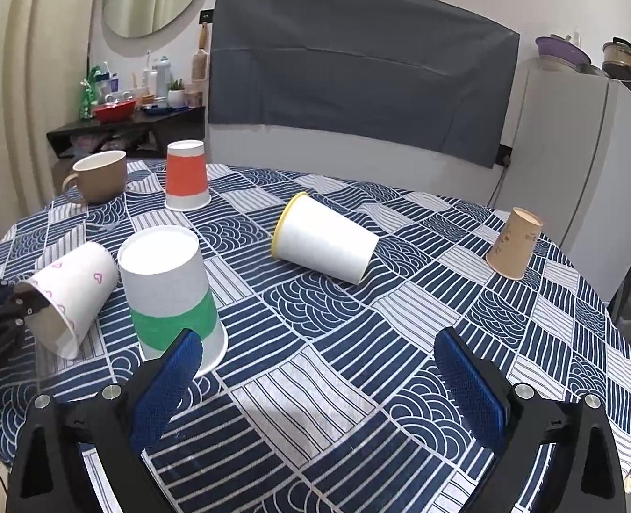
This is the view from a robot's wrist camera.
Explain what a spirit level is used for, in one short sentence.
A spirit level is used to check whether a surface is perfectly horizontal or vertical.
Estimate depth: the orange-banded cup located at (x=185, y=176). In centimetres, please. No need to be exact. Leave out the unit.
36
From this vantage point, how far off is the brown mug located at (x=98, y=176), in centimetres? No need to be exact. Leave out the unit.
33
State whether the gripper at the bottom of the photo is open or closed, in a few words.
It is open.
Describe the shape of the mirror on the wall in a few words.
Round, partly cut off
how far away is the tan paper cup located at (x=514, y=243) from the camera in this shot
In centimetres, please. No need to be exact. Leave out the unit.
32
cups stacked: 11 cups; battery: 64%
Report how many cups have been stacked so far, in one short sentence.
So far, 11 cups have been stacked.
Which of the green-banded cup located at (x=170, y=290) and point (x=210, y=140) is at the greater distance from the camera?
point (x=210, y=140)
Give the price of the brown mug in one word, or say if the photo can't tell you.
Unknown
